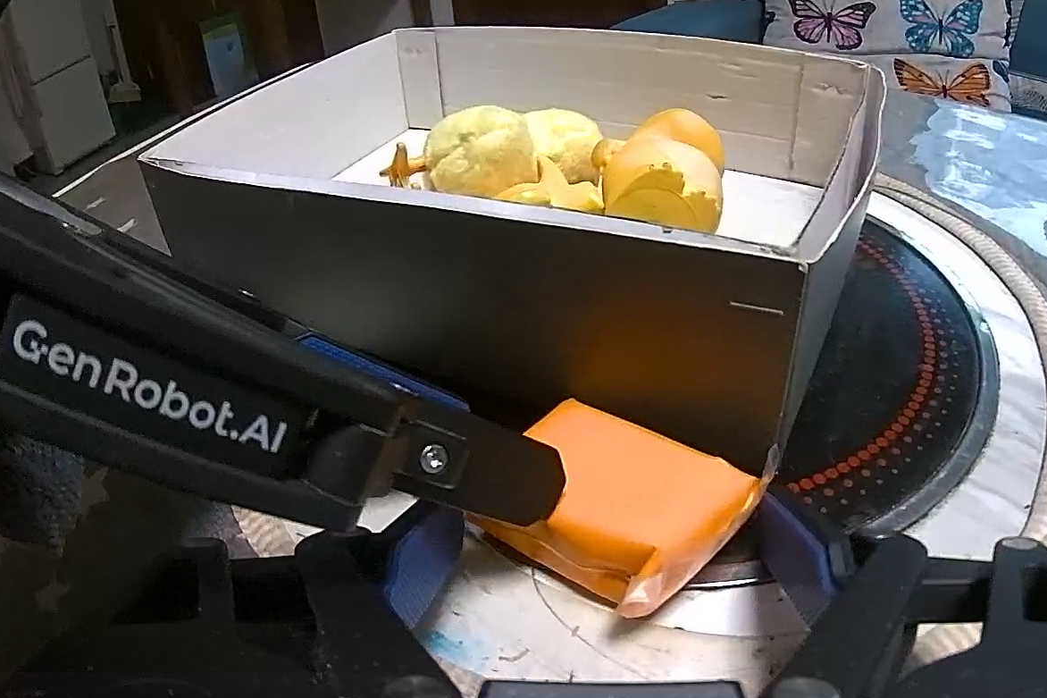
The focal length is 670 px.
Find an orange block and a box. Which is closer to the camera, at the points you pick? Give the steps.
Orange block: pixel (647, 505), depth ≈ 13.0 cm
Box: pixel (691, 336), depth ≈ 15.6 cm
Compare the depths: 13.0 < 15.6
Closer to the camera: orange block
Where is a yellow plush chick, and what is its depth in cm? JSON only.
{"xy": [563, 134], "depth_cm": 25.4}
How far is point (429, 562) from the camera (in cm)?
11.3
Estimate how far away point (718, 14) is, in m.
1.322
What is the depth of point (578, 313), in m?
0.167
